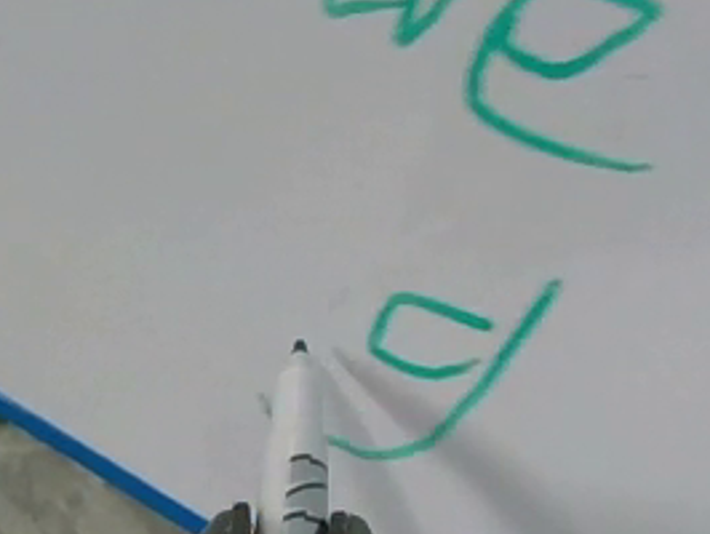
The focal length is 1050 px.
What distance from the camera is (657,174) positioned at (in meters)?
0.17

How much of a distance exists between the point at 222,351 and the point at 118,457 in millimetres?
42

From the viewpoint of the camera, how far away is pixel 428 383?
0.20 meters

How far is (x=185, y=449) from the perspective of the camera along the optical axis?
0.730ft

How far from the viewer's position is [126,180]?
7.82 inches

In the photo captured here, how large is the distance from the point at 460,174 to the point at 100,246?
0.07m

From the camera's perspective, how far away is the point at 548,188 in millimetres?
176

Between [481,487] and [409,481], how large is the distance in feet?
0.05

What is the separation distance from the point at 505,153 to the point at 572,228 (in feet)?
0.06

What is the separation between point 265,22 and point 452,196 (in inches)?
1.65

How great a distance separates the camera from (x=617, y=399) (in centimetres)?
18.7

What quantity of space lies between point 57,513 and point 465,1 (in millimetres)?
182

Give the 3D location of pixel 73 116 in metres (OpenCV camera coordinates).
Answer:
(-0.052, -0.027, 0.197)

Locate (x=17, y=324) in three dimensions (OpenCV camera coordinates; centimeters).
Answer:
(-7.2, 1.2, 22.1)

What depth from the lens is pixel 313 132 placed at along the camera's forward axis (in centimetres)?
18.4

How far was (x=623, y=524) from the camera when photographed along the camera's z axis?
0.20m

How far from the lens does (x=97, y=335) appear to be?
0.708 ft

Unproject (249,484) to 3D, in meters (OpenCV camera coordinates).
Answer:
(-0.023, 0.047, 0.221)
